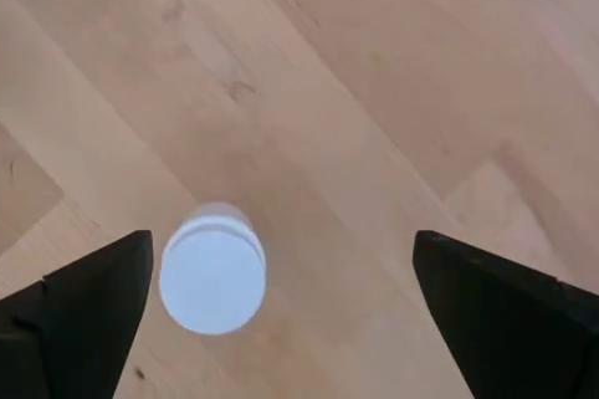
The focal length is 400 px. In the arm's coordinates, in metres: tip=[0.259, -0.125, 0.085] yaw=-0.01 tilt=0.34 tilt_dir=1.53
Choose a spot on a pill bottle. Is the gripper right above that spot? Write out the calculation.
Pill bottle: pixel (213, 280)
Going straight down, the gripper lands at: (262, 209)
Gap right in the image: about -0.021 m
Gap up in the image: about -0.017 m
Image right, in the arm's axes = (cos(yaw), sin(yaw)) = (cos(-0.01), sin(-0.01)) = (1.000, -0.010)
Image up, in the arm's axes = (-sin(yaw), cos(yaw)) = (0.010, 1.000)
Move = gap right * image right + gap up * image up = -0.021 * (1.000, -0.010) + (-0.017) * (0.010, 1.000) = (-0.021, -0.017) m
Goal = tip + move = (0.259, -0.125) + (-0.021, -0.017) = (0.238, -0.142) m
Distance to move = sqrt((-0.021)^2 + (-0.017)^2) = 0.027 m
Lined up (within 0.02 m)? 0.027 >= 0.02, so no
